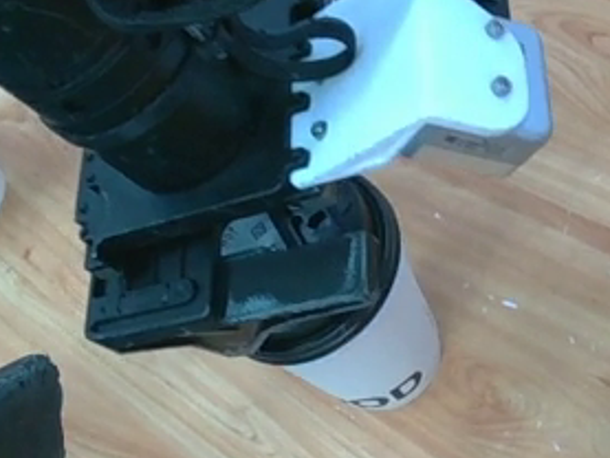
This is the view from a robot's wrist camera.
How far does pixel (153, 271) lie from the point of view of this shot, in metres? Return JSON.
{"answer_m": 0.309}
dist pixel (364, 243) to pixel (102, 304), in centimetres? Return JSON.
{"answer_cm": 9.4}
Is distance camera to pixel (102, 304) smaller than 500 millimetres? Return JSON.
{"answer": true}
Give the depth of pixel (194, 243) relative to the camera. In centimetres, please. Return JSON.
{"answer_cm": 30.4}
